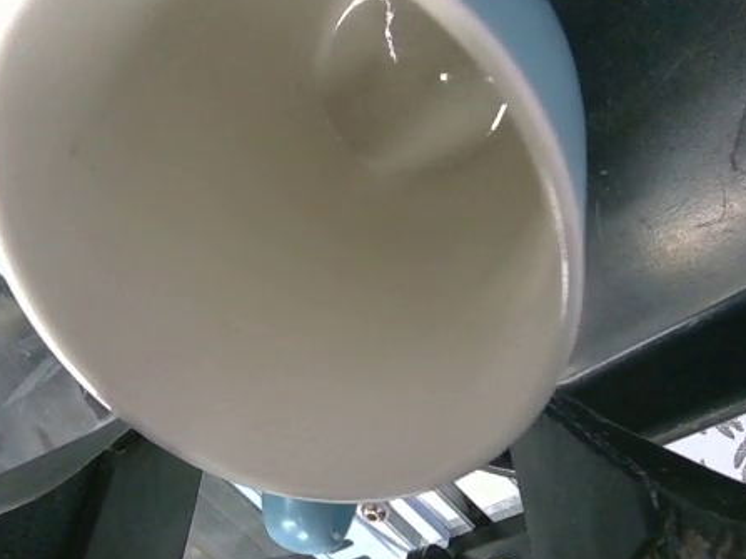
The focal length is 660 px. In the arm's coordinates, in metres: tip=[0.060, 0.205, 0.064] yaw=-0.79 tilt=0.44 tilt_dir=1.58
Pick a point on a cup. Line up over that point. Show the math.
Cup: at (279, 130)
Where the gripper would land: (422, 267)
Gap right in the picture ≈ -0.027 m
Gap up in the picture ≈ 0.049 m
Picture right, in the arm's axes = (cos(yaw), sin(yaw)) = (cos(-0.79), sin(-0.79)) = (0.704, -0.710)
Picture up, in the arm's axes = (-sin(yaw), cos(yaw)) = (0.710, 0.704)
Move = gap right × picture right + gap up × picture up = -0.027 × (0.704, -0.710) + 0.049 × (0.710, 0.704) = (0.016, 0.054) m
Goal = tip + move = (0.060, 0.205) + (0.016, 0.054) = (0.076, 0.259) m
Distance to move = √(0.016² + 0.054²) = 0.056 m
Lined up to begin with (within 0.02 m)? 0.056 ≥ 0.02, so no
